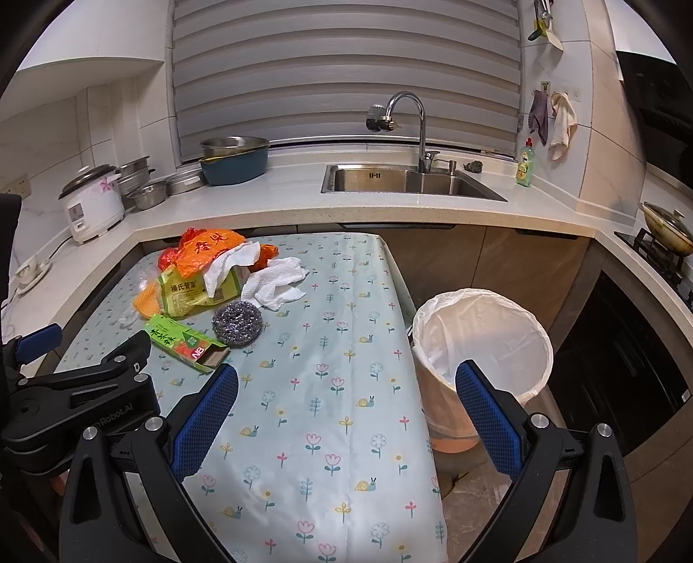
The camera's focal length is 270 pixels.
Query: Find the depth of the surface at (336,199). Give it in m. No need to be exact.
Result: 0.65 metres
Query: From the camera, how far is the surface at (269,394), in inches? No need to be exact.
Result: 12 inches
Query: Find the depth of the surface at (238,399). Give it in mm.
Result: 288 millimetres
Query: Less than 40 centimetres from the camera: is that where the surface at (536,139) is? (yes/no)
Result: no
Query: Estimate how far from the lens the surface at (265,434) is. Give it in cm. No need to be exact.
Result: 25 centimetres
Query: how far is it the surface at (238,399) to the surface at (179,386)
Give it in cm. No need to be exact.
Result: 9 centimetres
